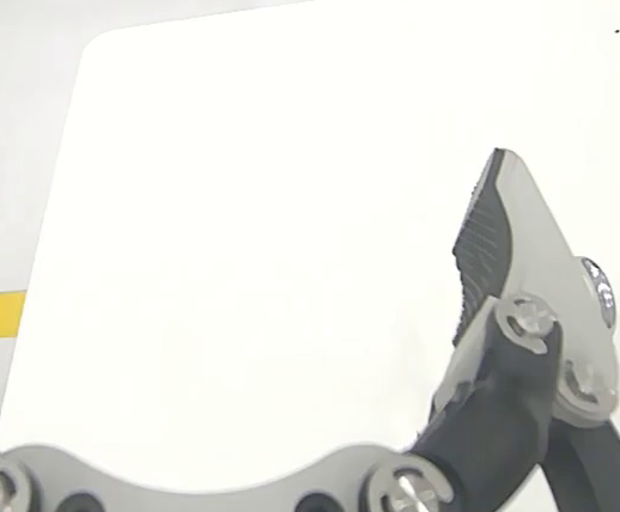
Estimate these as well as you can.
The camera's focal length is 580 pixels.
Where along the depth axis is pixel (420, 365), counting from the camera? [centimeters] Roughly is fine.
31 cm
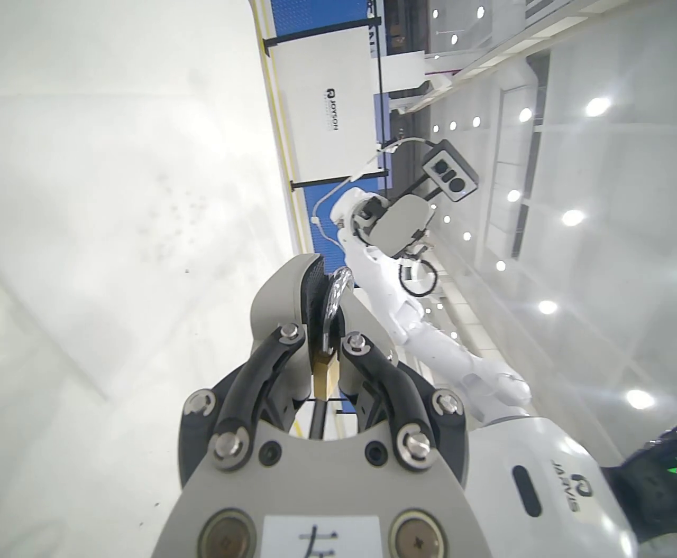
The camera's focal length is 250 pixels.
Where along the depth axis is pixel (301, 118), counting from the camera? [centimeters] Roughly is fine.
286 cm
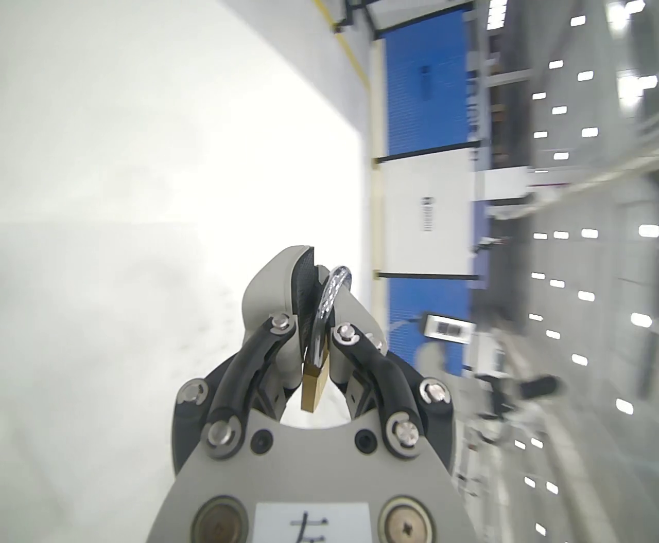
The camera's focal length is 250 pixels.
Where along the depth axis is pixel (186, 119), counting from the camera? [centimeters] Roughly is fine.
20 cm
